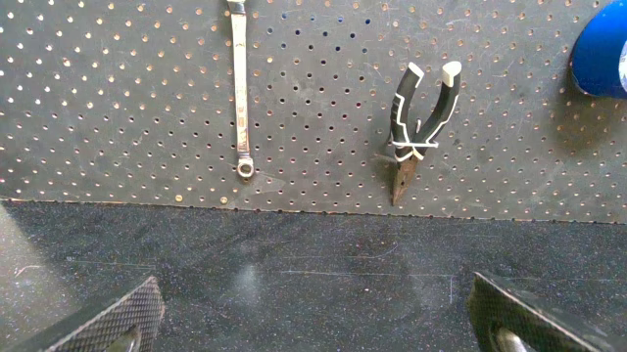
tool tip to the wrench near <242, 153>: 270 millimeters
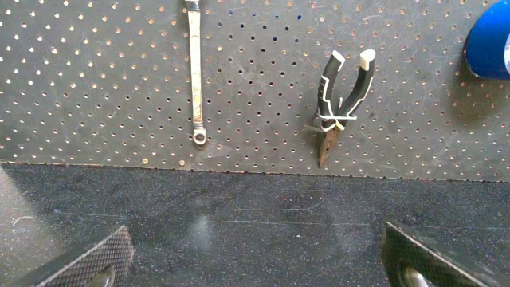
tool tip to the wrench near <199, 139>: 276 millimeters
